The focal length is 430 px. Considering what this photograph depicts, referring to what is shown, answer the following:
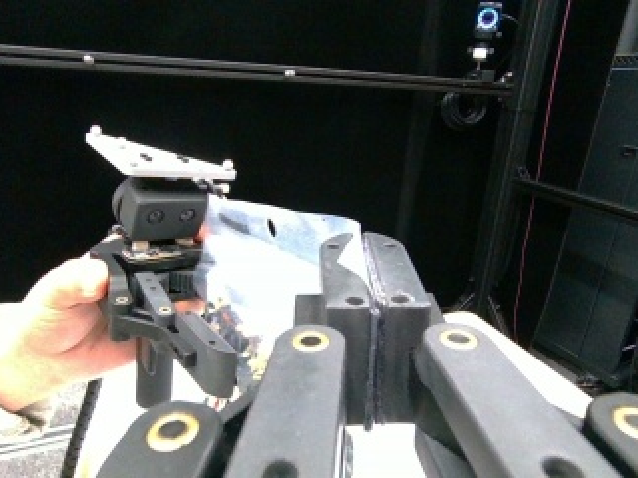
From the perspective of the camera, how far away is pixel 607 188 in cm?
144.5

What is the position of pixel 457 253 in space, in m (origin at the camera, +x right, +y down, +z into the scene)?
(0.519, 0.056, 1.619)

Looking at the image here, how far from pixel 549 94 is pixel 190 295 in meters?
1.449

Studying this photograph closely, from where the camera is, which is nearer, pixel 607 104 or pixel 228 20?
pixel 228 20

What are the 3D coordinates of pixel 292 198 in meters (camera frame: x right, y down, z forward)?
(-0.076, -0.116, 1.237)

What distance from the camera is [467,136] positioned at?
1.449 metres

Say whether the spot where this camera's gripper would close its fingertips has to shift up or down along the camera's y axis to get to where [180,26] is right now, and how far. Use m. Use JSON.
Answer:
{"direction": "up", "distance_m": 0.481}

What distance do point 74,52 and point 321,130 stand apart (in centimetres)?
60.5

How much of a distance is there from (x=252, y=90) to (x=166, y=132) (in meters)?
0.234

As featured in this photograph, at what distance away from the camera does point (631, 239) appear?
1396 mm

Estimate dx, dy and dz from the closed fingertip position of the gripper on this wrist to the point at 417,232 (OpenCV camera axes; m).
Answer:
(0.330, -0.031, 1.378)

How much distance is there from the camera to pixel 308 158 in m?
1.214

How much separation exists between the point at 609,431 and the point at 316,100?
1.180 m

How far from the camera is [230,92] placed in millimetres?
1062

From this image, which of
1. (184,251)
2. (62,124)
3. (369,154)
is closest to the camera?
(184,251)

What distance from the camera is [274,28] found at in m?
1.053

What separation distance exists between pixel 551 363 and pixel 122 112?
1730 millimetres

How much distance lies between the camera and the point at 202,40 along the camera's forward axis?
0.992m

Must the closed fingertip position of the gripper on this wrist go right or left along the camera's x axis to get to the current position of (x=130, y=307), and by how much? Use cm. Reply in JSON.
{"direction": "left", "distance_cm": 10.4}

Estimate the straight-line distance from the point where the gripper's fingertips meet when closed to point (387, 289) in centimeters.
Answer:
2.7

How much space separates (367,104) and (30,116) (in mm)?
826

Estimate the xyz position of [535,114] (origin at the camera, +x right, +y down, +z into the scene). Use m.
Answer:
(0.694, -0.400, 1.377)

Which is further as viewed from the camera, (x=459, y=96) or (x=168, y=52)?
(x=459, y=96)

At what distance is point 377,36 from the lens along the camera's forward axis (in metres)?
1.179

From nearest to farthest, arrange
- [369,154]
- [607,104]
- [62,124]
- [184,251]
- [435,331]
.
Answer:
[435,331], [184,251], [62,124], [369,154], [607,104]

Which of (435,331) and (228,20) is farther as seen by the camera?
(228,20)

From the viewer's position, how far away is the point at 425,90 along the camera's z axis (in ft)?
4.295
